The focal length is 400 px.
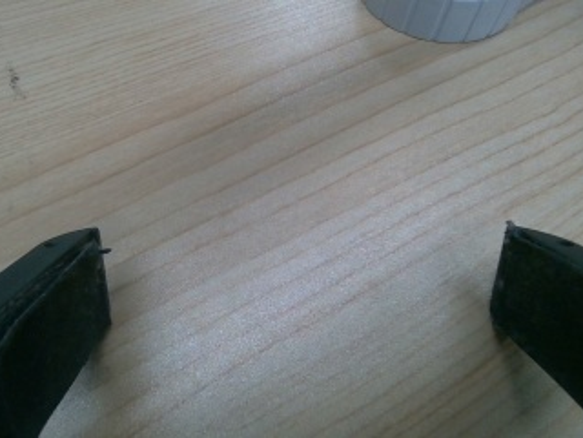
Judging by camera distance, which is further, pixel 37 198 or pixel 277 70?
pixel 277 70

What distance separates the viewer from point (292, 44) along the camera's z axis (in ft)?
0.45

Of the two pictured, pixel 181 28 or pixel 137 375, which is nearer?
pixel 137 375

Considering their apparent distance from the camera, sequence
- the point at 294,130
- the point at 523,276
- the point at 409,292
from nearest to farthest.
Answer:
the point at 523,276
the point at 409,292
the point at 294,130

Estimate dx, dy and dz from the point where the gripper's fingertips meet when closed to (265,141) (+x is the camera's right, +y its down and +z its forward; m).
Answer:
(-0.008, -0.031, 0.005)

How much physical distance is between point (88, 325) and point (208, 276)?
32 millimetres

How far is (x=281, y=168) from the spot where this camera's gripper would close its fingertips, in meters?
0.02

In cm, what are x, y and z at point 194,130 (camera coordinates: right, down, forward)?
(-3.0, -2.7, 11.9)

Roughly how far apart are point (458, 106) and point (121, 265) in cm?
11.2

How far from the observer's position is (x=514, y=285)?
0.08 metres

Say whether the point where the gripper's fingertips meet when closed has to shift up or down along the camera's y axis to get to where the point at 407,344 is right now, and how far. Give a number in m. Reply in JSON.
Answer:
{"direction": "down", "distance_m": 0.022}

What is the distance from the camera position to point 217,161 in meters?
0.12

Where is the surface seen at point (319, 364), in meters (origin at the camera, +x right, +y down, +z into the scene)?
(0.006, 0.033, 0.092)

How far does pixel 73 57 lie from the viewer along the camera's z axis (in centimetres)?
13.0

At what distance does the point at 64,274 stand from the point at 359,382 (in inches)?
2.61

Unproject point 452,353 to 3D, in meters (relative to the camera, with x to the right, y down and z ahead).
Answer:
(0.037, 0.031, 0.095)

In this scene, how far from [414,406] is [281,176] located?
0.07 metres

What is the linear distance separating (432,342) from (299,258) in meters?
0.04

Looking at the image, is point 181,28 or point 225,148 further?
point 181,28

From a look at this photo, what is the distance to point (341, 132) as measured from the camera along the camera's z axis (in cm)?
12.2

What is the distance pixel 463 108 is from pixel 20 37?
15.4cm

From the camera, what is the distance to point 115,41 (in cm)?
13.5

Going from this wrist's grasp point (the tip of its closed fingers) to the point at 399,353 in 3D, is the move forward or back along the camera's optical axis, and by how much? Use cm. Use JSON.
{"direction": "back", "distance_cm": 2.0}

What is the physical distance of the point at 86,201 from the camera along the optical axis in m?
0.11

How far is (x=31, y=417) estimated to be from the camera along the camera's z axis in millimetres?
60

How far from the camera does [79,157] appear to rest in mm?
112

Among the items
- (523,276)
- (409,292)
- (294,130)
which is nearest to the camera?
(523,276)
